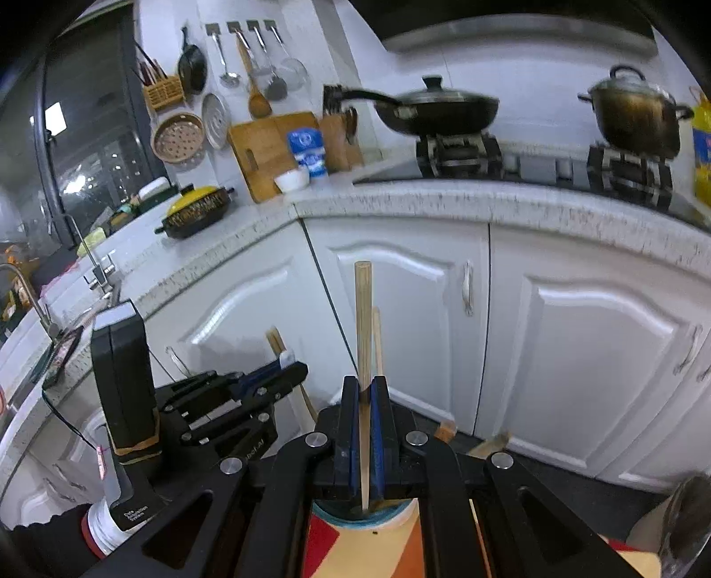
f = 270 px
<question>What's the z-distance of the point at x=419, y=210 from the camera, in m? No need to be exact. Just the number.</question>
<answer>0.40</answer>
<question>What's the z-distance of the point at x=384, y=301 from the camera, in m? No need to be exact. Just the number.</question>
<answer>0.64</answer>
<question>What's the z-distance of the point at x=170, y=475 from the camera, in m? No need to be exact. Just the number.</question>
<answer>0.10</answer>
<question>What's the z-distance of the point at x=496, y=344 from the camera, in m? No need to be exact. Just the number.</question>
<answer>0.49</answer>
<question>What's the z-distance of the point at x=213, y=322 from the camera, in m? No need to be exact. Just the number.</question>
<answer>0.54</answer>
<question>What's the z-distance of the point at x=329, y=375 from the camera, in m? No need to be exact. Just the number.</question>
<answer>0.87</answer>
